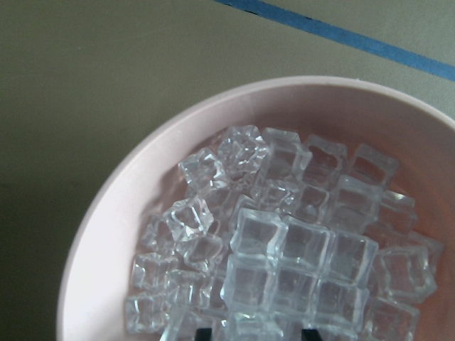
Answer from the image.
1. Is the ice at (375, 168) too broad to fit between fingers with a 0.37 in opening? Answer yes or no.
yes
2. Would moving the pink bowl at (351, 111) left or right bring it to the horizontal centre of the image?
left
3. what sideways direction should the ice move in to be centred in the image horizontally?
left
